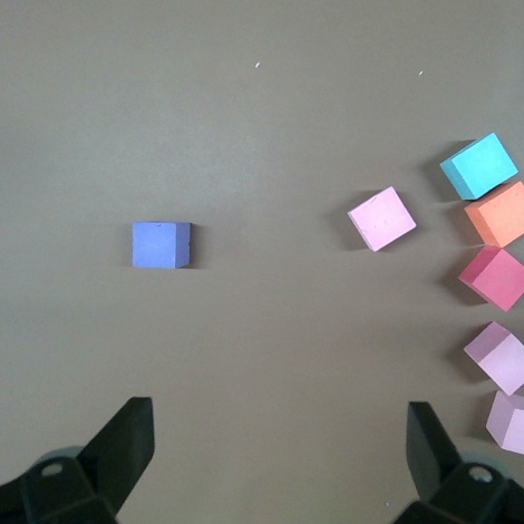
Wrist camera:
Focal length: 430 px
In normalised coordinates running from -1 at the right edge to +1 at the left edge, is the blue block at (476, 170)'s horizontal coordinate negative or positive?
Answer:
negative
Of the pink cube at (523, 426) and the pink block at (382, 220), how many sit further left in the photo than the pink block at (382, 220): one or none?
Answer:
none
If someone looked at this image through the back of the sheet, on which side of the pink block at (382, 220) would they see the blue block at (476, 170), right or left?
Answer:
left
